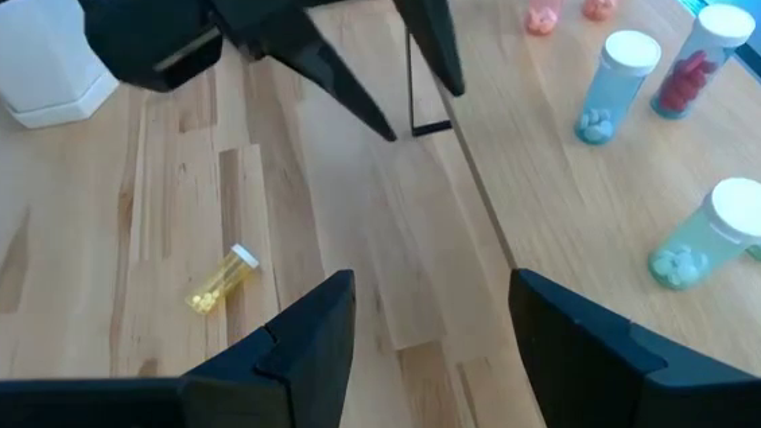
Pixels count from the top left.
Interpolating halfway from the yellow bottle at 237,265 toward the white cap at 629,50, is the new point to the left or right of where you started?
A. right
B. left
A
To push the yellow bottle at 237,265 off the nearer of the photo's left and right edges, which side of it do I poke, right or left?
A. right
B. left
A
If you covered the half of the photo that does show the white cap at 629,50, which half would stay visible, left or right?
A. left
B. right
A
